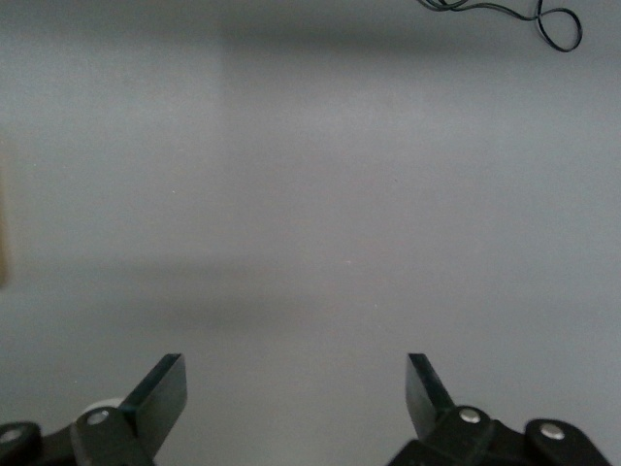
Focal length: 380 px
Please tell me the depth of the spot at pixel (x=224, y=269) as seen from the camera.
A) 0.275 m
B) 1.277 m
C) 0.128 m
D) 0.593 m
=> D)
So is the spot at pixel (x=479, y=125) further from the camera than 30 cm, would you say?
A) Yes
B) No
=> A)
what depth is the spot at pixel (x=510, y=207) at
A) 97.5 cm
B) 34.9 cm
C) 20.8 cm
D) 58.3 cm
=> D)
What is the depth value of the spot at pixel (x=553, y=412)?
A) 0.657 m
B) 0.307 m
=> A)
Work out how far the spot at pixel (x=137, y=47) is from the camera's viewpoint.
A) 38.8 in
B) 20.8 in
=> B)
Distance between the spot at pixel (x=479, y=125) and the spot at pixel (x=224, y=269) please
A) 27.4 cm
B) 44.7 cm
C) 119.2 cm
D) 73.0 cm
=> B)
